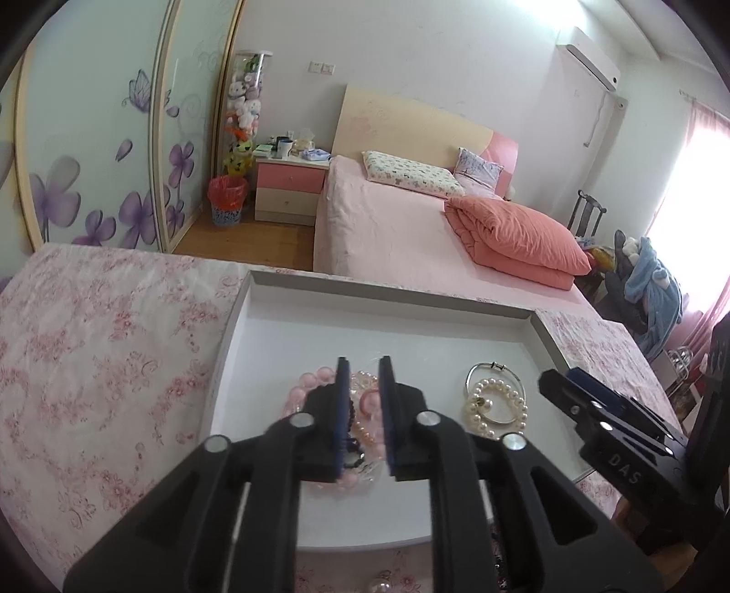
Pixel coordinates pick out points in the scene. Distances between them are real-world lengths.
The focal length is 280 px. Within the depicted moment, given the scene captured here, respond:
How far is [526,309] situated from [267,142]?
6.683ft

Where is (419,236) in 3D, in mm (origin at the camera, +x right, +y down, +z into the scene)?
(240, -263, 1171)

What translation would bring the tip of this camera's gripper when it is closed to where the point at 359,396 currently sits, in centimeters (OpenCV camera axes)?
(-0.3, 3.6, 6.1)

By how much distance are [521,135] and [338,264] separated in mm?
2168

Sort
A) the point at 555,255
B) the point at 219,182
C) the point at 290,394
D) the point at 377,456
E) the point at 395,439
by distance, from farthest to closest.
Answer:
the point at 219,182 > the point at 555,255 > the point at 290,394 > the point at 377,456 > the point at 395,439

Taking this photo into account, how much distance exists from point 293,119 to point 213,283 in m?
1.92

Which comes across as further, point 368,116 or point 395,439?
point 368,116

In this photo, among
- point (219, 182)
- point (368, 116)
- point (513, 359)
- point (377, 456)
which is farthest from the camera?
point (368, 116)

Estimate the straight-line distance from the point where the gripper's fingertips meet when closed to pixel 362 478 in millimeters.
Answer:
86

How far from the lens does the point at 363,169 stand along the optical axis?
1696mm

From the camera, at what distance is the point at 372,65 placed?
146.4cm

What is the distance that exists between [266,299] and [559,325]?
41.8 centimetres

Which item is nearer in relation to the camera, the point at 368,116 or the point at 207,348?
the point at 207,348

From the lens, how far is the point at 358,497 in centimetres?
14.4

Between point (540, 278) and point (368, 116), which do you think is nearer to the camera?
point (540, 278)

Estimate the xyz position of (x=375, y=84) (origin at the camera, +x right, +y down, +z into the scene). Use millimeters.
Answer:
(83, -1511, 1562)

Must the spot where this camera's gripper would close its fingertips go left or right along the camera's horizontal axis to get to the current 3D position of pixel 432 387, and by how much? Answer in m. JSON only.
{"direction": "right", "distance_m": 0.059}

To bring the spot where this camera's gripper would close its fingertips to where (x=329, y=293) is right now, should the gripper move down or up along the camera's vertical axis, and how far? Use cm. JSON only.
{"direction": "up", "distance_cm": 3.9}

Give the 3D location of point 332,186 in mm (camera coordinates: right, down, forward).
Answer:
(-171, -611, 1448)

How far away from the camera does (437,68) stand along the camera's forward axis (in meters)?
1.49

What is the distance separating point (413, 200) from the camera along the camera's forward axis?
1.49 m

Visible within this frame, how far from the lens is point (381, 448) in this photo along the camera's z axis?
0.16 metres

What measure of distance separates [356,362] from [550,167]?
2.91 metres

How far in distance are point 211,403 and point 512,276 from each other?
127.7 cm

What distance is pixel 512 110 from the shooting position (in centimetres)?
171.0

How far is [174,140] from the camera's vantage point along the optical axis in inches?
41.83

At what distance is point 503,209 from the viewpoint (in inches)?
45.26
